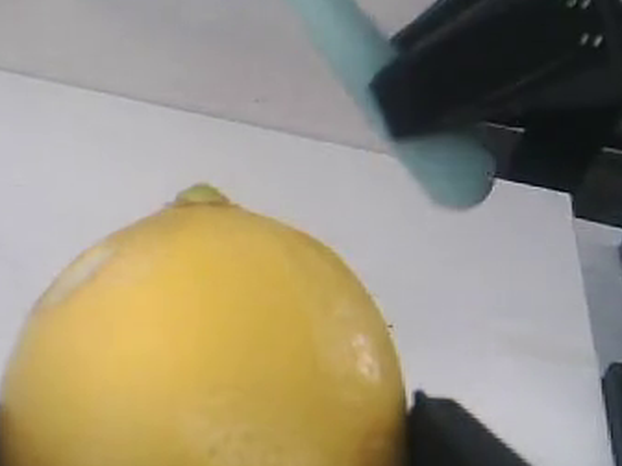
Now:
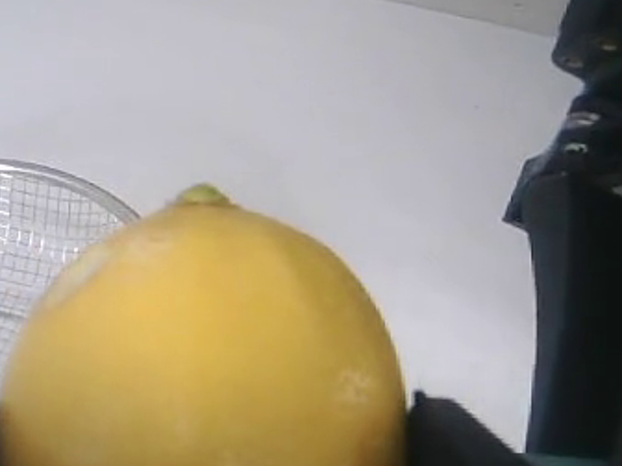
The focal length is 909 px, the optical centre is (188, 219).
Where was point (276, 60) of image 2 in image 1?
[32, 163]
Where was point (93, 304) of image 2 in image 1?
moved
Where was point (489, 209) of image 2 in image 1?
hidden
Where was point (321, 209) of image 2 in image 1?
hidden
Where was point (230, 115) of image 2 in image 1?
out of view
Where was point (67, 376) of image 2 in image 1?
moved
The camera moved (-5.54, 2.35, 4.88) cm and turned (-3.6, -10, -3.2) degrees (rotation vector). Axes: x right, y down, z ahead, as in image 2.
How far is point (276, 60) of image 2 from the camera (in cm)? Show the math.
Same point in image 1: (32, 163)
Lens distortion: small
Corrected for the turn = (32, 163) rotated by (3.6, 10, 3.2) degrees = (197, 102)
Shift in x = 197 − 276 = -79 px
Pixels from centre = 197 − 188 = 9 px
Depth = (focal length × move right − pixels from centre × move ahead) / shift = (909 × (-5.54) − 9 × 4.88) / (-79) = (-5035.86 − 43.92) / (-79) = -5079.78 / (-79) = 64.3 cm
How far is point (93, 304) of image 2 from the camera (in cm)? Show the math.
Same point in image 1: it moved, so can't triangulate
Estimated depth ≈ 10.8 cm
